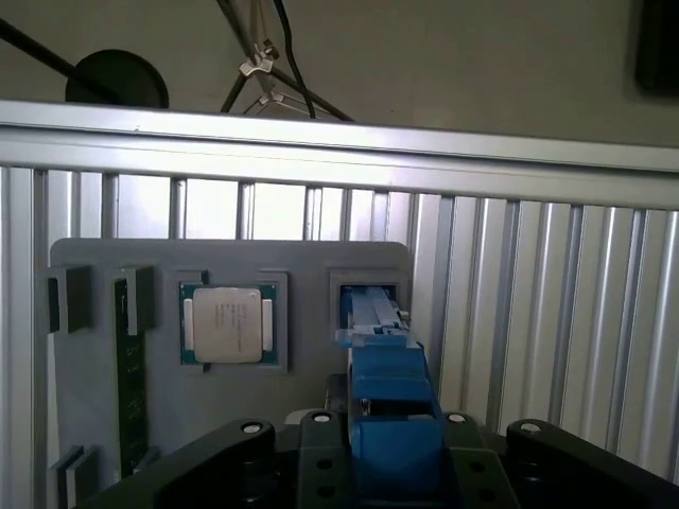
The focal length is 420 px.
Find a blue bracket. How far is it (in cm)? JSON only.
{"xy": [397, 426], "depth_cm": 10.0}
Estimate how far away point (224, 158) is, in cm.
24.2
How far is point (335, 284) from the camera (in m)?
0.225
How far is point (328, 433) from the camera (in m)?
0.106
